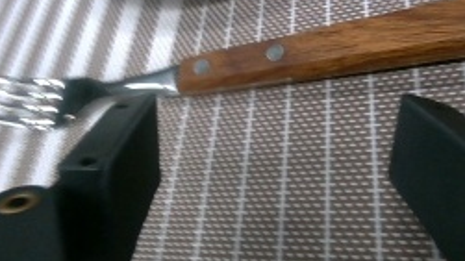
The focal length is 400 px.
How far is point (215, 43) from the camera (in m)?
0.16
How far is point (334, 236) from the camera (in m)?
0.10
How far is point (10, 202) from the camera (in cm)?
6.7
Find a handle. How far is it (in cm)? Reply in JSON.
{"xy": [451, 28], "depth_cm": 10.4}
